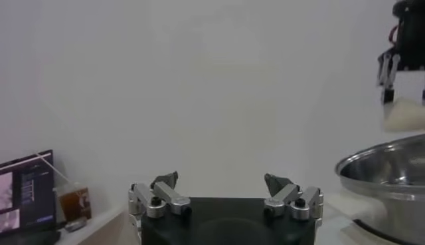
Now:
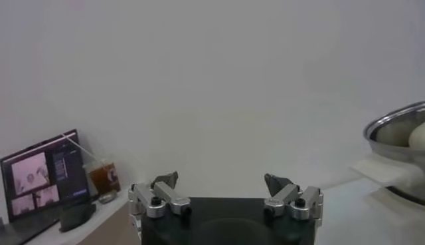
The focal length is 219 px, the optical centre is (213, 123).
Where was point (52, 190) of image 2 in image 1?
[13, 215]
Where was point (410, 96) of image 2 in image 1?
[377, 139]
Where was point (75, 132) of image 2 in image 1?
[50, 153]
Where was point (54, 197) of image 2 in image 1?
[14, 223]
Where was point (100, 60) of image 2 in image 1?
[89, 82]
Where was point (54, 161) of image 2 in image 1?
[22, 182]
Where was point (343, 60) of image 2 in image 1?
[319, 102]
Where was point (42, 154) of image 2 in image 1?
[10, 174]
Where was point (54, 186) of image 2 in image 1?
[17, 211]
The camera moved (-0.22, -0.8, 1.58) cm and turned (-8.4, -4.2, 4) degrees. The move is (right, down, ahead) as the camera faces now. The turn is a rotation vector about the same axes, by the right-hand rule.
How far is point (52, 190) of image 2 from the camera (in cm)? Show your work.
Same point in image 1: (13, 215)
Lens distortion: small
Without the rotation = (13, 215) rotated by (8.4, 4.2, -4) degrees = (54, 187)
Parallax in y = 187 - 190 = -3 px, too small to triangulate
Depth ~ 77.3 cm
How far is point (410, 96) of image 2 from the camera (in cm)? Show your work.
Same point in image 1: (377, 139)
Lens distortion: small
Without the rotation = (377, 139) rotated by (8.4, 4.2, -4) degrees = (404, 94)
Parallax in x = 404 - 410 = -6 px, too small to triangulate
Depth ~ 59.9 cm
